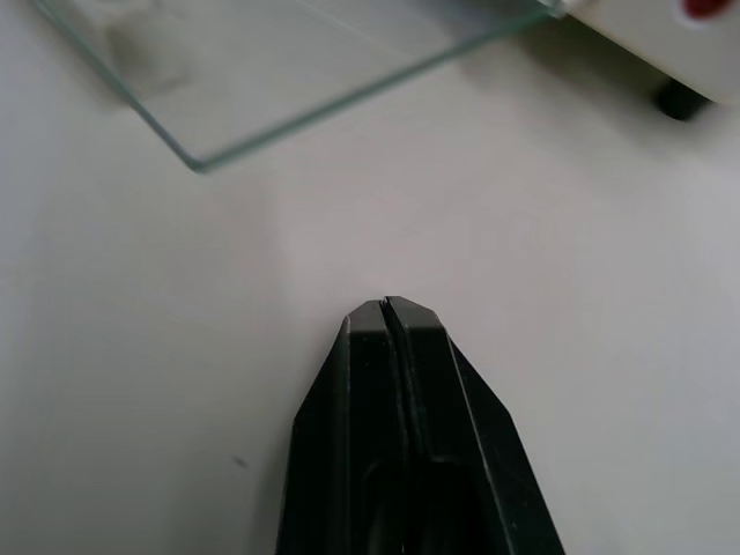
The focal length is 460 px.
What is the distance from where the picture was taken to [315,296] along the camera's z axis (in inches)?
4.02

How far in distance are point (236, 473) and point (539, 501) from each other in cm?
5.1

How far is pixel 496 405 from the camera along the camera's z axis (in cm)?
6.7

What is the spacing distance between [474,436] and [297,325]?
4.8 cm

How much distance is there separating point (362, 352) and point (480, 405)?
0.062 ft

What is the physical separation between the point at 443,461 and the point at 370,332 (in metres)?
0.024

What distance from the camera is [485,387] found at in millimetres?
69

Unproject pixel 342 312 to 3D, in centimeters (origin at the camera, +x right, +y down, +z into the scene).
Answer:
(-0.5, 0.8, 10.1)

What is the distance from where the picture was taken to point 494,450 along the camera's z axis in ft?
0.198

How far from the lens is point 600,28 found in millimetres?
142

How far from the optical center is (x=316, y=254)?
0.351 ft

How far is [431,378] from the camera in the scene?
0.067 meters

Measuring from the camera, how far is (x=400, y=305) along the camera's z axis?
0.088m

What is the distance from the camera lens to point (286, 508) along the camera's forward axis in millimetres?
54

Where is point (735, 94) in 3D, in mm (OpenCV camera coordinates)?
(112, -54, 135)

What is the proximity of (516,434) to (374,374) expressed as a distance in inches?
0.85

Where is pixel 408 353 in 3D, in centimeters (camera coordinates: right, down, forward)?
(0.7, 1.2, 7.0)
